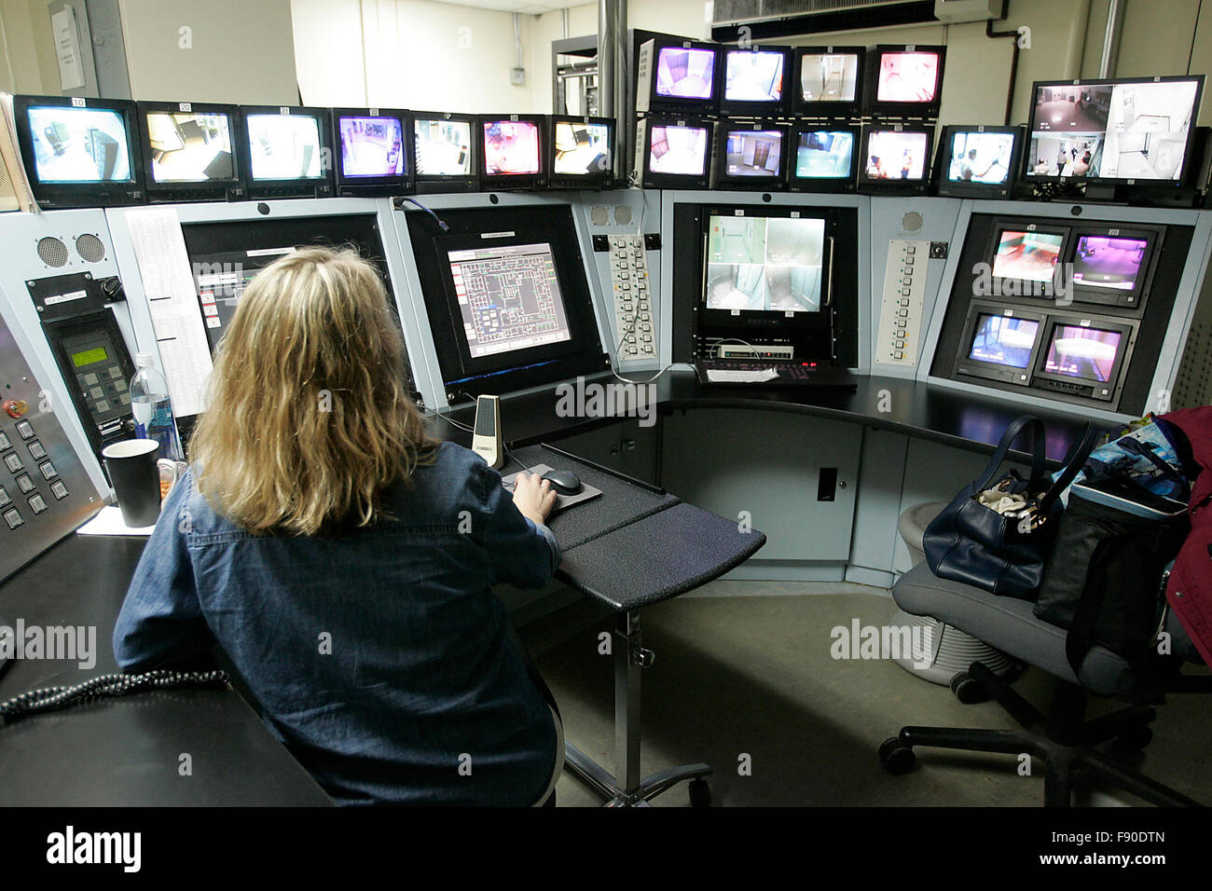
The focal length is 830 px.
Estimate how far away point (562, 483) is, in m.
1.821
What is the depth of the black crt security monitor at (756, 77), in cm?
283.0
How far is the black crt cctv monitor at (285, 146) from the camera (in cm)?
212.4
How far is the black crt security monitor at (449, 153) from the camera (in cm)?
241.6
